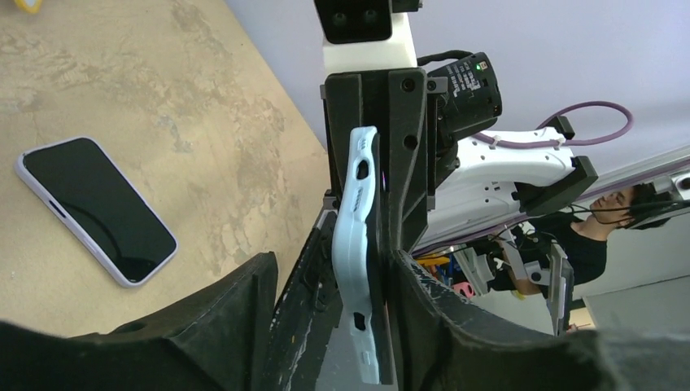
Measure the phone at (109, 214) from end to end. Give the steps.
Physical span ≈ 15.2 cm
Opposite edges: (45, 146), (159, 268)
Apparent span = √((159 − 45)² + (268 − 146)²) = 167 px
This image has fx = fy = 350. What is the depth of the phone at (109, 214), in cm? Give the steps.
Distance = focal length × physical span ÷ apparent span = 350 × 15.2 ÷ 167 = 31.9 cm
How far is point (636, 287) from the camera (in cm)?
292.1
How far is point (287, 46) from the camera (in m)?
0.745
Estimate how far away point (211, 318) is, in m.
0.083
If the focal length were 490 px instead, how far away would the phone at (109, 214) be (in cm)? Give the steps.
Distance = focal length × physical span ÷ apparent span = 490 × 15.2 ÷ 167 = 44.6 cm
